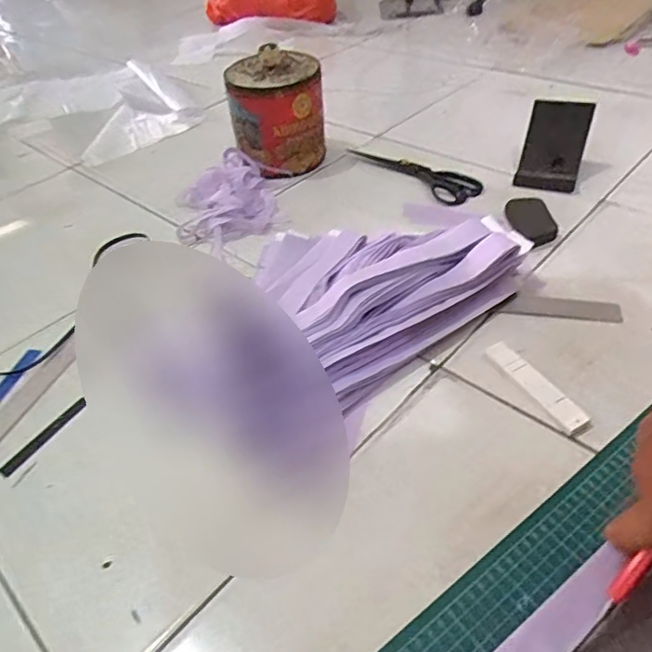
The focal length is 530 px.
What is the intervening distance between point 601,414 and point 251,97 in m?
0.614

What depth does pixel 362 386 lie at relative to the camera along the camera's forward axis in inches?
20.29

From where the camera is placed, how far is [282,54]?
0.806m

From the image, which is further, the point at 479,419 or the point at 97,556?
the point at 479,419

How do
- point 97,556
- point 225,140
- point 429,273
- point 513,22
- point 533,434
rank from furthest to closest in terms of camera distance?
point 513,22
point 225,140
point 429,273
point 533,434
point 97,556

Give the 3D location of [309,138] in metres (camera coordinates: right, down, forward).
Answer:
(-0.026, -0.296, 0.840)

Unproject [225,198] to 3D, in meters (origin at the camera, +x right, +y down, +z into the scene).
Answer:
(-0.151, -0.191, 0.795)

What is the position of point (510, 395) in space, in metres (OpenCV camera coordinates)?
(0.176, 0.066, 0.508)

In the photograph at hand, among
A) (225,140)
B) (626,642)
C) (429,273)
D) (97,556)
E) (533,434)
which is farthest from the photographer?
(225,140)

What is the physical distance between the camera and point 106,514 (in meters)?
0.459

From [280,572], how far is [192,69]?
1.223 metres

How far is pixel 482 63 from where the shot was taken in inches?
47.26

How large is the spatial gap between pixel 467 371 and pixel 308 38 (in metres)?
1.152

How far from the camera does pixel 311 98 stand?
805mm

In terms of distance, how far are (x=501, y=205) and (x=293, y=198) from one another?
30.6 centimetres

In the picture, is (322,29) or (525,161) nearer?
(525,161)

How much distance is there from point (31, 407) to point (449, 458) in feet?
1.371

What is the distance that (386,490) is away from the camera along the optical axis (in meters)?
0.443

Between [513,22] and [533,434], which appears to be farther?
[513,22]

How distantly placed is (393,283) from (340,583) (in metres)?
0.299

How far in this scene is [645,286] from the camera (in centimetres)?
60.8

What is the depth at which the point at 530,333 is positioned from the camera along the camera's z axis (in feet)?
1.853

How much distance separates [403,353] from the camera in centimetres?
53.6
